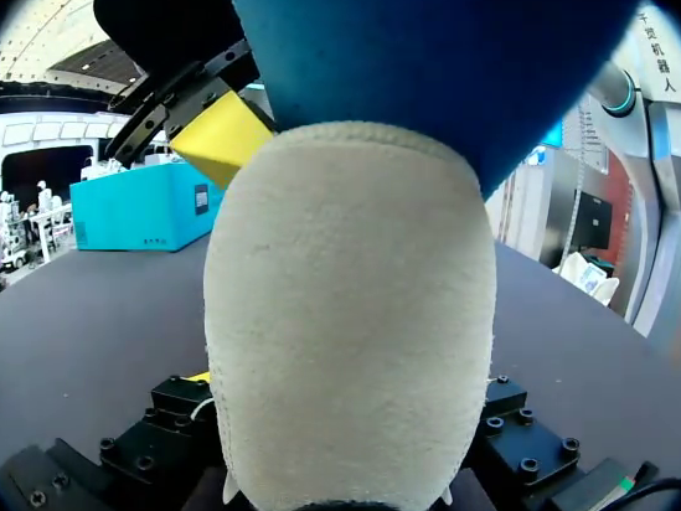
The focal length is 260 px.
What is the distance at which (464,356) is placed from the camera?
41 millimetres

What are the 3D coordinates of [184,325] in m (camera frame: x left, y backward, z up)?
(0.129, -0.184, -0.057)

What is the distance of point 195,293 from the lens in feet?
0.79

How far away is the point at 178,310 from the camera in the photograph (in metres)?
0.20

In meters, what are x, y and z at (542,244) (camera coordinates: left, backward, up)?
(-1.438, -1.464, 0.091)

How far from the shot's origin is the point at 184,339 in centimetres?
16.7

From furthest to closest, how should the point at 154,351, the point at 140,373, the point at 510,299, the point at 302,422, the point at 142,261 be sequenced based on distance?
1. the point at 142,261
2. the point at 510,299
3. the point at 154,351
4. the point at 140,373
5. the point at 302,422

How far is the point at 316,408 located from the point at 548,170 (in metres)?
2.05

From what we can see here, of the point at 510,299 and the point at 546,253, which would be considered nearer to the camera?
the point at 510,299

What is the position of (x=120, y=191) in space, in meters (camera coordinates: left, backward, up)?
(0.365, -0.314, 0.111)

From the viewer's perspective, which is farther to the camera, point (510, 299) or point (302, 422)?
point (510, 299)

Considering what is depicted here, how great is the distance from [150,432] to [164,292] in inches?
9.25

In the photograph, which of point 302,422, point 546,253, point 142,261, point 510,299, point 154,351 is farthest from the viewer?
point 546,253

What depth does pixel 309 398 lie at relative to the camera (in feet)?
0.12

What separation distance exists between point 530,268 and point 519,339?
25.5 cm

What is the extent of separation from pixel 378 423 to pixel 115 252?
51.1cm

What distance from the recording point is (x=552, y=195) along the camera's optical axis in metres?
1.34

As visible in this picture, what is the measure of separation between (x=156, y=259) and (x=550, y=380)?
0.47 m

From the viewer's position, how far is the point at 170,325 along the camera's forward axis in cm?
18.0

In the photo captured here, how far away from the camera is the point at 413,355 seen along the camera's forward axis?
3.9 centimetres

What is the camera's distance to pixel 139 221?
33.5 cm

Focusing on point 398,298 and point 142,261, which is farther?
point 142,261

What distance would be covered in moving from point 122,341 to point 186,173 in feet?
1.02
